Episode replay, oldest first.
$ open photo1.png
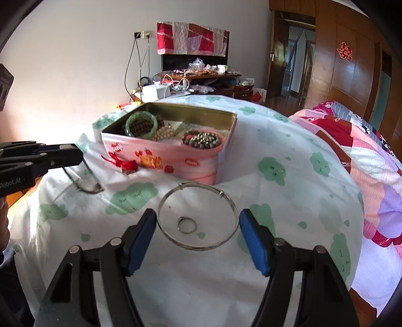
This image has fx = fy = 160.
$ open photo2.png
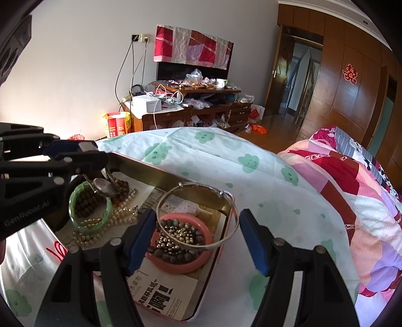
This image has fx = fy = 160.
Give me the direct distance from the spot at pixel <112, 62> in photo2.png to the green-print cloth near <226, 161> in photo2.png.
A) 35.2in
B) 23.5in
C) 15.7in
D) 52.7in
D)
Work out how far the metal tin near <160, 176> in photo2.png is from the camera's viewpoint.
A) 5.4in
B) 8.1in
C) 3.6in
B)
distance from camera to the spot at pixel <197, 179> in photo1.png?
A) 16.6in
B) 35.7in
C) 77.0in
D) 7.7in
D)
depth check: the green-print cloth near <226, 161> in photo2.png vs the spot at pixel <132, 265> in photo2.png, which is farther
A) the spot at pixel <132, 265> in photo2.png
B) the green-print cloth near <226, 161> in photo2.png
B)
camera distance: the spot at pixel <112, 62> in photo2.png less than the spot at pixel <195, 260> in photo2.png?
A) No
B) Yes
A)
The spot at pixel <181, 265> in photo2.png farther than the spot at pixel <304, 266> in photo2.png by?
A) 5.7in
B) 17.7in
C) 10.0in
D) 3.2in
D)
